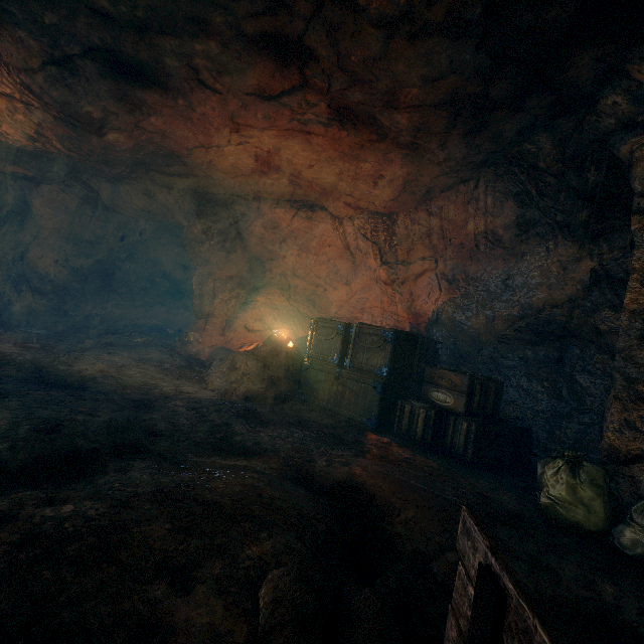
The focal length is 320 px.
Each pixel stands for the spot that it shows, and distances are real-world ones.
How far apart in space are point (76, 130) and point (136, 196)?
186 inches

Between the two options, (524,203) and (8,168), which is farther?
(8,168)

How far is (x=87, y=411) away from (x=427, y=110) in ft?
19.8

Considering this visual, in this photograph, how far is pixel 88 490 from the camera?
229cm

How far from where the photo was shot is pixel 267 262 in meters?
11.1

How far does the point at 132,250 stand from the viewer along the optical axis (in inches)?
584

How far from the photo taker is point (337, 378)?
6.14m

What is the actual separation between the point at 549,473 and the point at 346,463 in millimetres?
2115

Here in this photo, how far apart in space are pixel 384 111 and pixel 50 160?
996 cm

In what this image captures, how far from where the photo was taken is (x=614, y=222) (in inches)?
179

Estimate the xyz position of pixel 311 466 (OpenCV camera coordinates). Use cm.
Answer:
(-12, 162, 361)

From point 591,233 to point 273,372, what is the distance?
5769 mm

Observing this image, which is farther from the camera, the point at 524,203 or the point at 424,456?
the point at 524,203

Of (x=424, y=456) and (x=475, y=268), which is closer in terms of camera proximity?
(x=424, y=456)

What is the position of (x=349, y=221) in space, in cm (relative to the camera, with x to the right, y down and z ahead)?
(77, -279, 898)

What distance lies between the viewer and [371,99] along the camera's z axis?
176 inches

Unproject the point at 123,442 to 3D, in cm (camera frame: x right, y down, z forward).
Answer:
(-209, 127, 339)

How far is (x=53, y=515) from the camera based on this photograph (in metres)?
1.88

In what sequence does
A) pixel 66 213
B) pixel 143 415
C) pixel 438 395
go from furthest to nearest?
1. pixel 66 213
2. pixel 438 395
3. pixel 143 415

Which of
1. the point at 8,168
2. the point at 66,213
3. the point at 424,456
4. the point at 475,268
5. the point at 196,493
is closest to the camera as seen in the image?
the point at 196,493

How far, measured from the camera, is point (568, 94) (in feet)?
13.7

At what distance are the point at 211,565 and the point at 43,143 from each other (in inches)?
385

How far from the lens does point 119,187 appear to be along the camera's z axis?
10539 millimetres
